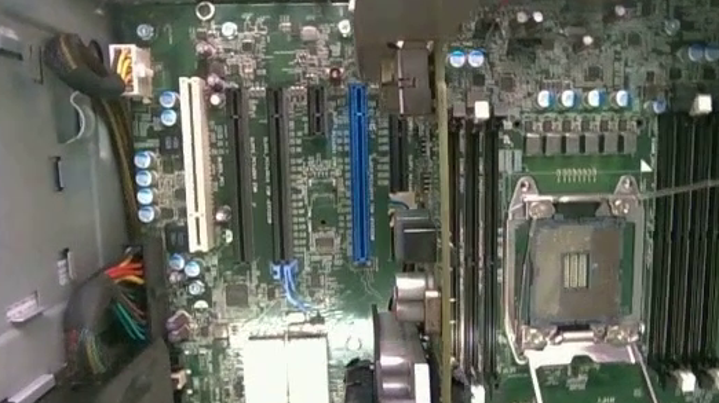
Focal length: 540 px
- the processor socket measured width: 8 centimetres.
- measured depth of the processor socket: 29 centimetres.
